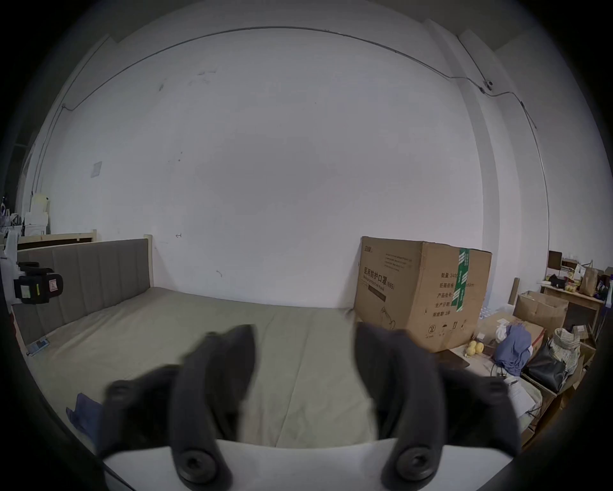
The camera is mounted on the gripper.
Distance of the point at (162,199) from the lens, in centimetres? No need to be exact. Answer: About 102 centimetres
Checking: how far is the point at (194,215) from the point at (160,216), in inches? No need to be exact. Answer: About 12 inches
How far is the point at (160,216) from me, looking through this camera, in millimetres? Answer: About 1032 millimetres
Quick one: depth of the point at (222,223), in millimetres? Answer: About 1087 millimetres
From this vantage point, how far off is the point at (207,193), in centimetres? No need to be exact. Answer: About 106 centimetres
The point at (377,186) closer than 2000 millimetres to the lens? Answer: Yes
